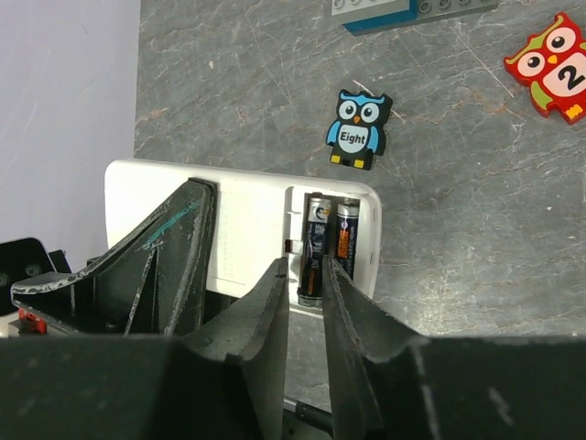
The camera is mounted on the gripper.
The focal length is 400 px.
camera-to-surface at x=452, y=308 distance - 0.333 m
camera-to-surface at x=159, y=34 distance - 0.547 m
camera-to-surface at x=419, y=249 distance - 0.349 m
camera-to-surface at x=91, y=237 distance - 0.585 m
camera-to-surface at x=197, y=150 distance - 0.505 m
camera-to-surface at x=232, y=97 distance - 0.473 m
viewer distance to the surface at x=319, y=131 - 0.407 m
